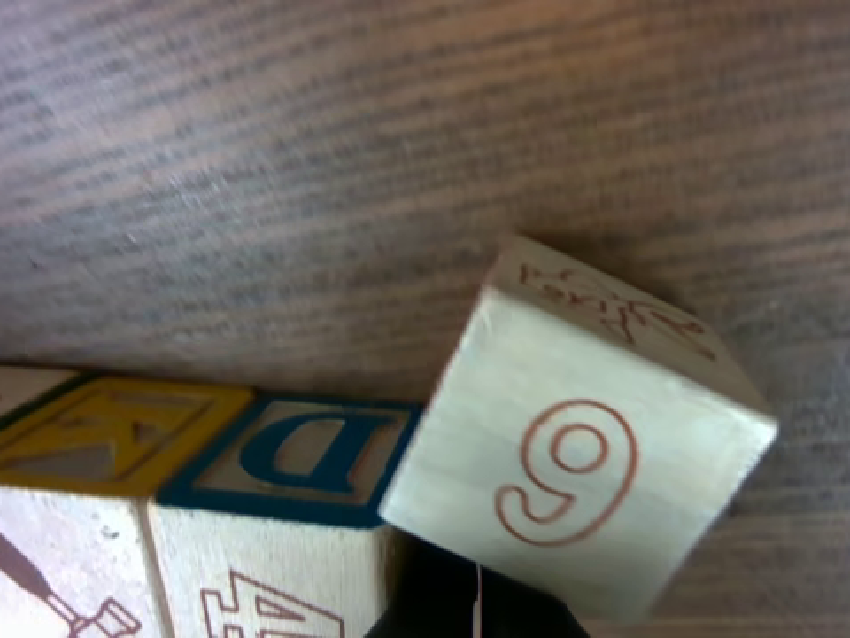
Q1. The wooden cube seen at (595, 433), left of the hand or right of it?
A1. Right.

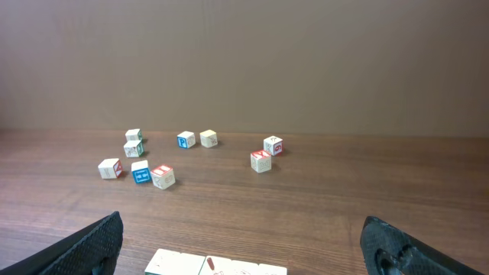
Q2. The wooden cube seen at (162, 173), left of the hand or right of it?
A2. Left.

